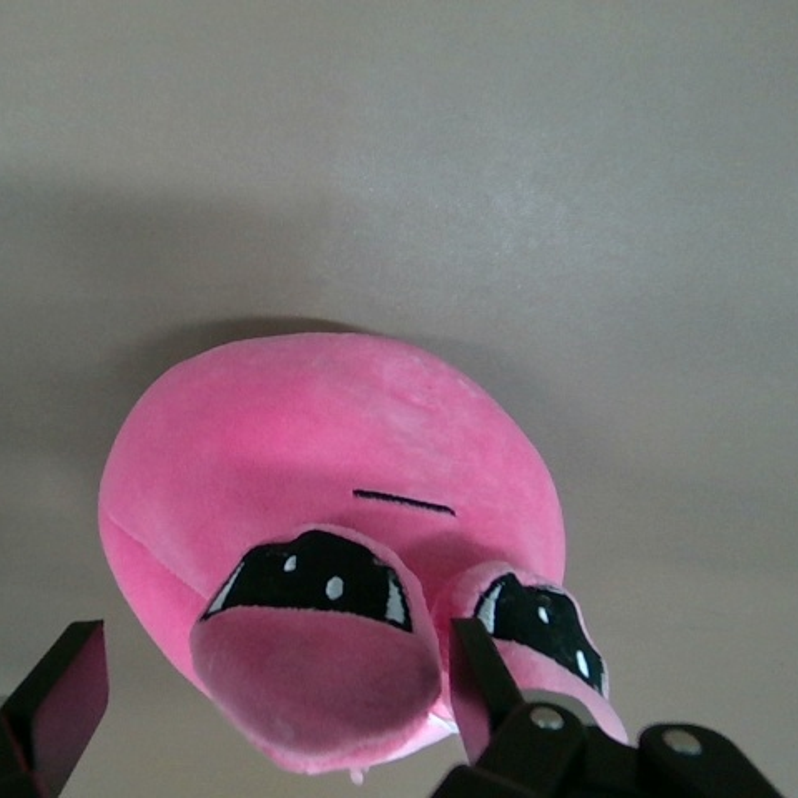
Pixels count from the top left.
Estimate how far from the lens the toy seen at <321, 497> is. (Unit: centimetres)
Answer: 19.2 cm
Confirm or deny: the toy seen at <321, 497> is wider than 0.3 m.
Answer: no
